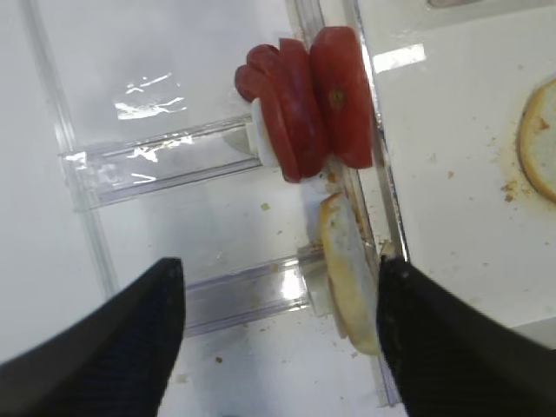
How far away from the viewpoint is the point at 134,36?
27.4 centimetres

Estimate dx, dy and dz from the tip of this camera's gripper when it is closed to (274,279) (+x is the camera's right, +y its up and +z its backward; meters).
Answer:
(-0.004, -0.034, -0.170)

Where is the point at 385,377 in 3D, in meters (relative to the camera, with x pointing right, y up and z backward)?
(0.074, -0.132, -0.300)

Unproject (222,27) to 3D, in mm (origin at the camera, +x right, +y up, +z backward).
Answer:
(-36, 104, -276)

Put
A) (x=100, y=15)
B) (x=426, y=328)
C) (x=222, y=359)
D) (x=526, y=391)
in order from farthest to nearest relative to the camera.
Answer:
(x=222, y=359)
(x=100, y=15)
(x=426, y=328)
(x=526, y=391)

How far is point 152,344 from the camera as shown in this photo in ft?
0.31

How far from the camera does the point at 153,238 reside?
28.6cm

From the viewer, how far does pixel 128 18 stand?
0.27 metres

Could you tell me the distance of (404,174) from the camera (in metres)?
0.29

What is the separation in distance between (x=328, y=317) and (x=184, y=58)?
19.9cm

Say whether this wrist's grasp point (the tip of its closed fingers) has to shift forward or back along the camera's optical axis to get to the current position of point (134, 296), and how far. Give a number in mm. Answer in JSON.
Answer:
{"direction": "back", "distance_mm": 28}

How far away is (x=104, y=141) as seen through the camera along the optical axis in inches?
10.98

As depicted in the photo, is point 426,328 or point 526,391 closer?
point 526,391

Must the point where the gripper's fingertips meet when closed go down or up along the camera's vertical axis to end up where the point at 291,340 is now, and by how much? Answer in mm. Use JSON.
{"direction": "down", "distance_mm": 78}

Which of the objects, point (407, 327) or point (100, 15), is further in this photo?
point (100, 15)

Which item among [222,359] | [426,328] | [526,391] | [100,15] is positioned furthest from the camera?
[222,359]

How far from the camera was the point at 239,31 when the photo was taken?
276mm

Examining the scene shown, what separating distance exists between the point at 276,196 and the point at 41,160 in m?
0.15

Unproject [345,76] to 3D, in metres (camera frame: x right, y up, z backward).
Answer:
(0.034, 0.058, -0.223)

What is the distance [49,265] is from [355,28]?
0.25m

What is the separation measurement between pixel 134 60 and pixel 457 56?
0.688 ft

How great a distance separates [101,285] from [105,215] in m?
0.05

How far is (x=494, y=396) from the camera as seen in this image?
61 mm

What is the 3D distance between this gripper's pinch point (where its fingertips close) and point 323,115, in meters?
0.14

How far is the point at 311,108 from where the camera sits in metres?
0.23

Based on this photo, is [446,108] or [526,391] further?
[446,108]

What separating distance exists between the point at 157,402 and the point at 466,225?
24.8 cm
